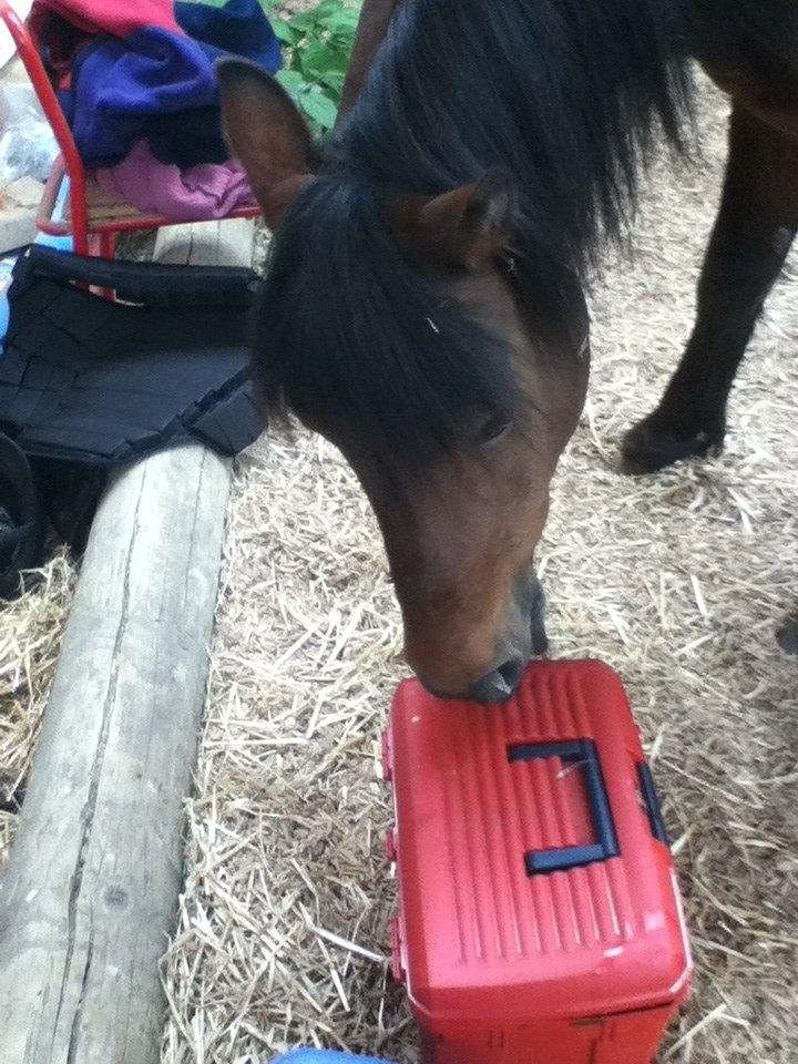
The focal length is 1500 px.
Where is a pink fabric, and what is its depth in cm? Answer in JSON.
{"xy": [176, 187], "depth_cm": 273.9}
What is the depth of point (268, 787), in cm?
219.7
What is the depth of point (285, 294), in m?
1.693
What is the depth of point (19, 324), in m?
2.679
